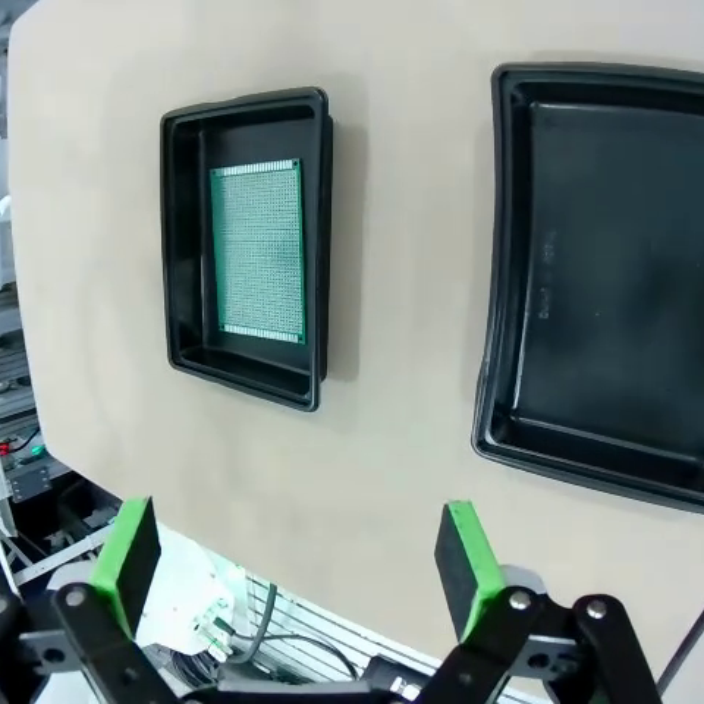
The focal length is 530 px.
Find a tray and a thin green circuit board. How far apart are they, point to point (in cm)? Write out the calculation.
Tray: pixel (618, 374), depth ≈ 22.5 cm
Thin green circuit board: pixel (255, 197), depth ≈ 33.9 cm
Offset across the image ≈ 21.9 cm
Depth offset = 33.9 - 22.5 = 11.4 cm
Distance = sqrt(offset across the image^2 + depth offset^2) = sqrt(21.9^2 + 11.4^2) = 24.7 cm
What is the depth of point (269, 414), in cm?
38.5
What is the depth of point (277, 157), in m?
0.321
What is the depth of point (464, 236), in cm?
26.1
